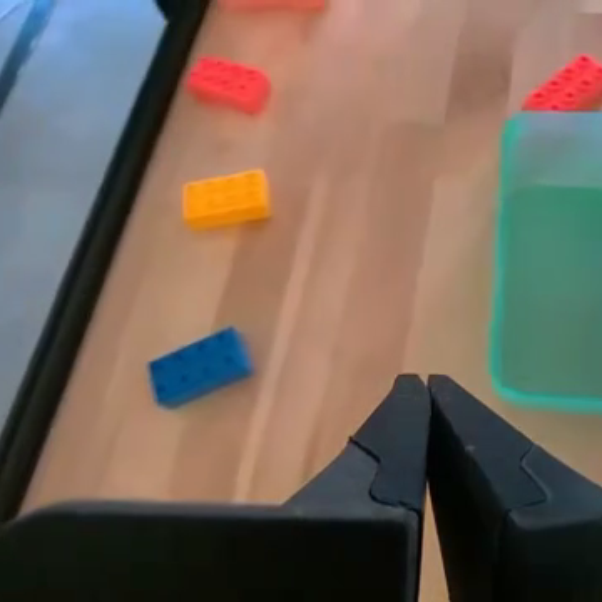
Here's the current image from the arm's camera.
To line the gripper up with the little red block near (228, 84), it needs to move 14 cm to the left.
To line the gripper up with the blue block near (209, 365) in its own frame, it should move 12 cm to the left and 11 cm down.
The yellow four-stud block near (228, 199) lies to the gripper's left.
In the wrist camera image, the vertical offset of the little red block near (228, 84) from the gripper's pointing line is 8 cm up.
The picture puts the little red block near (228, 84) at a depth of 46 cm.
